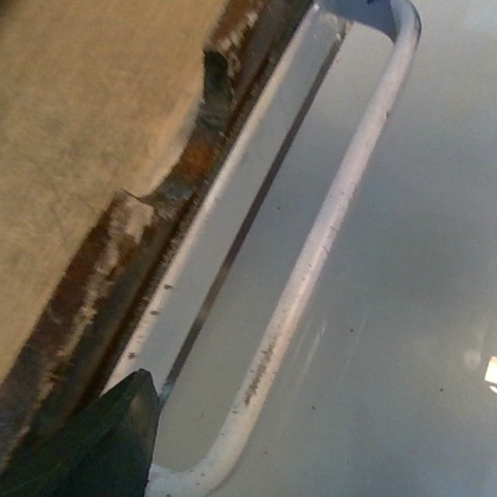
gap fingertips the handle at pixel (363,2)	5.3 inches.
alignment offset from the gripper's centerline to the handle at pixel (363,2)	0.1 inches to the right, 2.1 inches up.
